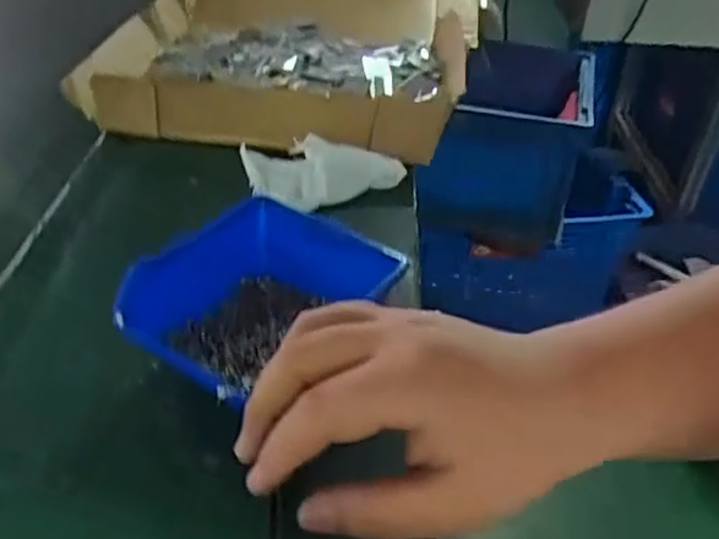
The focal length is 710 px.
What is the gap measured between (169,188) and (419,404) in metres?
0.406

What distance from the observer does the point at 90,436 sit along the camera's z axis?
38.3 cm

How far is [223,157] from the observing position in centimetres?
62.7

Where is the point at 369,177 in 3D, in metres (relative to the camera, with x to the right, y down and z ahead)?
(0.008, -0.078, 0.599)

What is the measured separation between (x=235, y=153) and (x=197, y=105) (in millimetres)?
61

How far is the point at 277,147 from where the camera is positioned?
2.155ft

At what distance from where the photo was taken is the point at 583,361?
297mm

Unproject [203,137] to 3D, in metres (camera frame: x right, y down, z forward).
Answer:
(-0.147, -0.124, 0.666)

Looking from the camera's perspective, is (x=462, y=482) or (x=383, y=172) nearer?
(x=462, y=482)

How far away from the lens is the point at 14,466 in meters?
0.364

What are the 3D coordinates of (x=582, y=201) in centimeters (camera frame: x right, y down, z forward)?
(42.6, -13.0, 137.8)

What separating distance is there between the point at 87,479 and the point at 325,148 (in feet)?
1.110

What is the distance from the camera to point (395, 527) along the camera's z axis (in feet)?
0.851

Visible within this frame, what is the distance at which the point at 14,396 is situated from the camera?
41.1cm

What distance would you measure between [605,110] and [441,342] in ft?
6.193

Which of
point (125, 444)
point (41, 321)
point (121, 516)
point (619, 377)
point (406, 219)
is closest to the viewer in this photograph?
point (619, 377)

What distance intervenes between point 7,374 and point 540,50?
1.302m

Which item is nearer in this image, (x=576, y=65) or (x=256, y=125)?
(x=256, y=125)

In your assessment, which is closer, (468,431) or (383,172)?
(468,431)

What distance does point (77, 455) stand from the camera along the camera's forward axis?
1.224 ft

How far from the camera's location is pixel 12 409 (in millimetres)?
399

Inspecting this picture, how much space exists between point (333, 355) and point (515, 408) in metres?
0.071

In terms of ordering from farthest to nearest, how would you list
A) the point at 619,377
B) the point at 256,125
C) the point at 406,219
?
1. the point at 256,125
2. the point at 406,219
3. the point at 619,377
